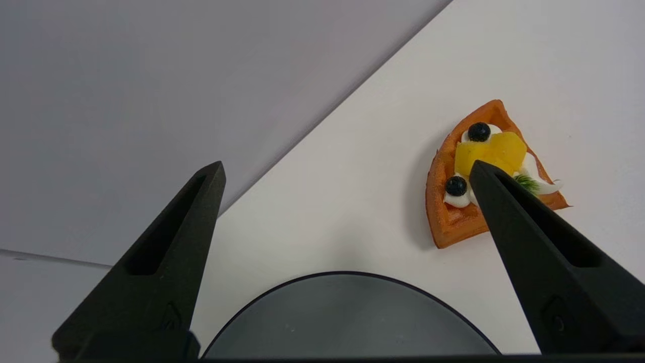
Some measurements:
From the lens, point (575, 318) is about 0.069 m away.
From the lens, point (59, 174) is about 0.180 m away.
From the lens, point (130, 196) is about 0.220 m away.
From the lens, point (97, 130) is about 0.177 m away.
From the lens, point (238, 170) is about 0.277 m away.
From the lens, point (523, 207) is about 0.095 m away.
